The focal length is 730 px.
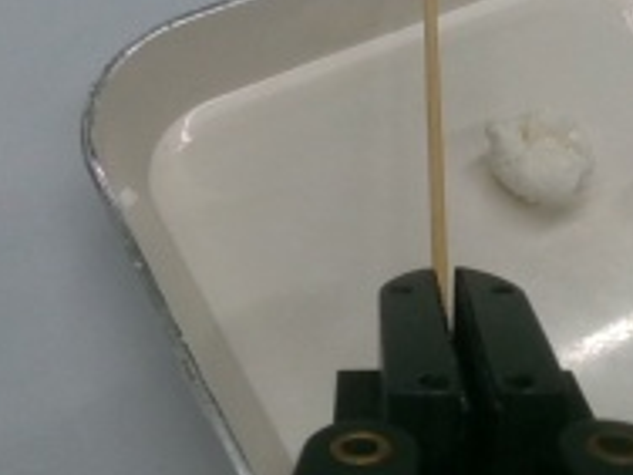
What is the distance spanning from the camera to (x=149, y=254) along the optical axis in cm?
13.3

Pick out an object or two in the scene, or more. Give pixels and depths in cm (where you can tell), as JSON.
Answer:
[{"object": "thin wooden skewer", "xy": [432, 102]}, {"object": "white tray", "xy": [163, 72], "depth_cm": 15.2}]

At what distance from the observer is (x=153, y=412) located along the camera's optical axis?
126 millimetres

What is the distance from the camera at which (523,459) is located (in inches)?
2.84

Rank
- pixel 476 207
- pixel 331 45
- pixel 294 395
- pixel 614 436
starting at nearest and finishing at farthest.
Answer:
pixel 614 436, pixel 294 395, pixel 476 207, pixel 331 45

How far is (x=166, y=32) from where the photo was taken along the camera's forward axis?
150mm

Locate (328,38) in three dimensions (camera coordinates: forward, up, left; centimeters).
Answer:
(16.8, 4.4, -0.3)

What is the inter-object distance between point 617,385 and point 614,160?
0.052 metres

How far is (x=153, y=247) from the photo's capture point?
0.135 m

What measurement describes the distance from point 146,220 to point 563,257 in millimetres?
81

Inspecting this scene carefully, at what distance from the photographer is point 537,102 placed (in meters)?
0.163

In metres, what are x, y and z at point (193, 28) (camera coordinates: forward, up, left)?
(0.152, 0.042, 0.024)

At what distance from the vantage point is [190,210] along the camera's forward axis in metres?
0.148

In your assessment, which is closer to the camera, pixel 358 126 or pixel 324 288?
pixel 324 288

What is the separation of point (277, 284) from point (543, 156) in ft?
0.186

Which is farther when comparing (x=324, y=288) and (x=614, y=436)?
(x=324, y=288)

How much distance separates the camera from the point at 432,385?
79 mm
